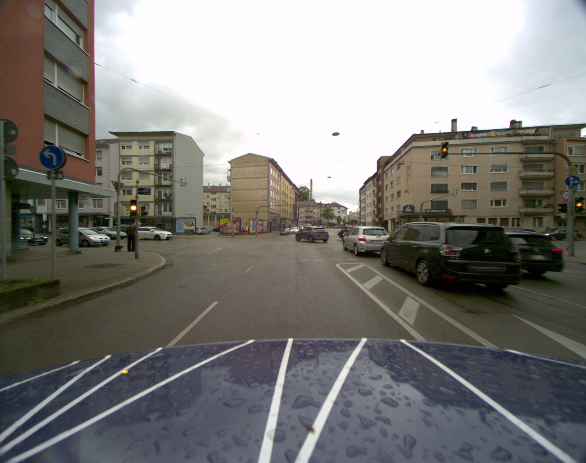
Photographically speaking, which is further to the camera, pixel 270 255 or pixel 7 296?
pixel 270 255

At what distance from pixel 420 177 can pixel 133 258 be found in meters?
40.6

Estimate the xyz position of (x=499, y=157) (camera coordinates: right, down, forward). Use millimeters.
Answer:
(33061, -11807, 35263)

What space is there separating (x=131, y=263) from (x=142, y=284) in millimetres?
4066

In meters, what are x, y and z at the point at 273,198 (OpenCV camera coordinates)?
(-5.09, -8.51, 56.28)

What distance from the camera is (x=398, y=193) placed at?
147ft

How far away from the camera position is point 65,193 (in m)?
10.6

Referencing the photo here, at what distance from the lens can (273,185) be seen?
55443 millimetres

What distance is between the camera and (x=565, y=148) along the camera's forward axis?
109 feet

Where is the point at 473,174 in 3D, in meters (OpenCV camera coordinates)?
(29.32, -9.31, 35.77)

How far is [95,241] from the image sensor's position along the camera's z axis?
17.0 meters

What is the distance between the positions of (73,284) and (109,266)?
3.05m

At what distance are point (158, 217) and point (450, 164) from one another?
50.8m

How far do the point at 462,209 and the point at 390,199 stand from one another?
1474 cm

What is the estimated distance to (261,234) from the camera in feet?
147

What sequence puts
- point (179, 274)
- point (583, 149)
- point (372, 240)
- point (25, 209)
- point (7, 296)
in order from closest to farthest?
point (7, 296) < point (179, 274) < point (372, 240) < point (25, 209) < point (583, 149)

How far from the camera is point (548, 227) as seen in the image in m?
34.3

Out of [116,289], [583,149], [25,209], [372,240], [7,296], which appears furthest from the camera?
[583,149]

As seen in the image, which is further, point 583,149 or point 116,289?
point 583,149

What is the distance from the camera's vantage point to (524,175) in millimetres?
34324

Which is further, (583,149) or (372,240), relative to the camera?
(583,149)

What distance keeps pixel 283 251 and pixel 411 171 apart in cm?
3378

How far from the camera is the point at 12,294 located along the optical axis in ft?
14.6
